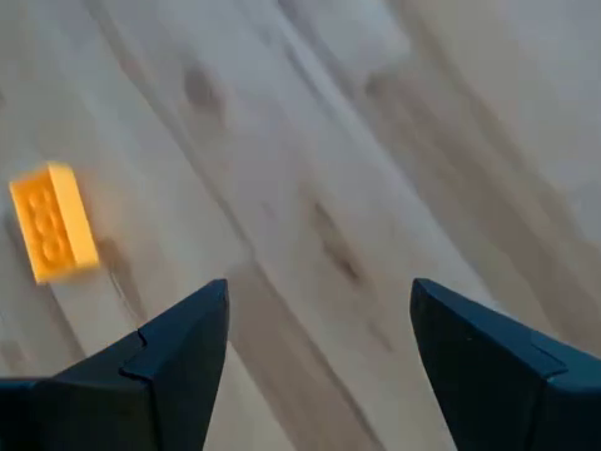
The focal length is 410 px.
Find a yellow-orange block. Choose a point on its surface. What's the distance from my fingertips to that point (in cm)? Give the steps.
Where the fingertips would meet: at (324, 295), depth ≈ 10.9 cm
Yellow-orange block: at (50, 214), depth ≈ 23.8 cm
Ahead = object depth − fingertip depth = 23.8 − 10.9 = 12.9 cm
Right of the fingertips ≈ -14.9 cm
Down from the fingertips ≈ -2.6 cm
Distance = √(ahead² + right² + down²) = √(12.9² + (-14.9)² + (-2.6)²) = 19.9 cm
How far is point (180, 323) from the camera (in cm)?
7.7
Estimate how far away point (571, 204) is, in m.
0.192
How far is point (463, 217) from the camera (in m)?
0.203
